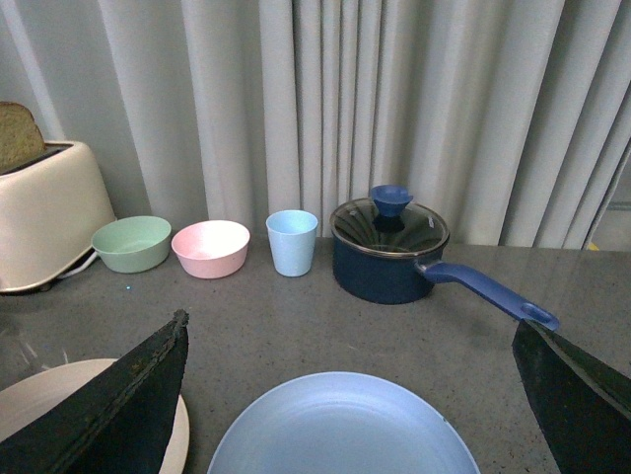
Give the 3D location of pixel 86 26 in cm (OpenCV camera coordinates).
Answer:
(-33.0, -30.9, 55.8)

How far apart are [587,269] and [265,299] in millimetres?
500

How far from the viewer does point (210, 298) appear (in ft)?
1.762

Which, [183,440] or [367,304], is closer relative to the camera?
[183,440]

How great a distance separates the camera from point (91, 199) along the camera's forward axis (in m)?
0.615

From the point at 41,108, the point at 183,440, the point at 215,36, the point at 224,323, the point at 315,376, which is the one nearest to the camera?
the point at 183,440

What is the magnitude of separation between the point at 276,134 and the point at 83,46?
0.313m

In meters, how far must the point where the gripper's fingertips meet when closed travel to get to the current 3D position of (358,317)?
0.418

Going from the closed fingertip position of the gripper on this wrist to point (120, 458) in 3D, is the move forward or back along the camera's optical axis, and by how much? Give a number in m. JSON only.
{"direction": "back", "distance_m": 0.029}

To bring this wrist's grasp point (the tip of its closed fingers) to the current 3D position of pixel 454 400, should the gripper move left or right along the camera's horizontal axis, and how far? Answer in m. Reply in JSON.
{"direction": "right", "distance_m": 0.135}

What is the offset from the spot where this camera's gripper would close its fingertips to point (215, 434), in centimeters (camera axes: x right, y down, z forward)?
(-10.3, 16.0, 27.0)

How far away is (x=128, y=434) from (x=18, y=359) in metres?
0.490

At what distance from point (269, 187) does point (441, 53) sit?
32.2 cm

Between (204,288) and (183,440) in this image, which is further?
(204,288)

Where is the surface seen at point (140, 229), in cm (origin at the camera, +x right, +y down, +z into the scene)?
(-29.0, -2.0, 64.7)

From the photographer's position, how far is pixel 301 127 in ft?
1.946

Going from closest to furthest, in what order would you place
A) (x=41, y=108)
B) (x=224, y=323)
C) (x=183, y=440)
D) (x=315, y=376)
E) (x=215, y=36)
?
1. (x=183, y=440)
2. (x=315, y=376)
3. (x=224, y=323)
4. (x=215, y=36)
5. (x=41, y=108)

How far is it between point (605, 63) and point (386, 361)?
0.478m

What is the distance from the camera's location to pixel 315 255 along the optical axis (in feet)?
2.081

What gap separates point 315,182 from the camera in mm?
629

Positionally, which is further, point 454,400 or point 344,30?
point 344,30

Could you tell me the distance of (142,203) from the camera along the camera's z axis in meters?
0.710

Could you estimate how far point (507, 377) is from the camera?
42.7cm

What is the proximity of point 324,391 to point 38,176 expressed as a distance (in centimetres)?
46.4

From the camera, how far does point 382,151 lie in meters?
0.599

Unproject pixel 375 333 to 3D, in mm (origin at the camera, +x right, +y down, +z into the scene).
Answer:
(73, 113, 484)

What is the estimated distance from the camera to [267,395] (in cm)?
37.2
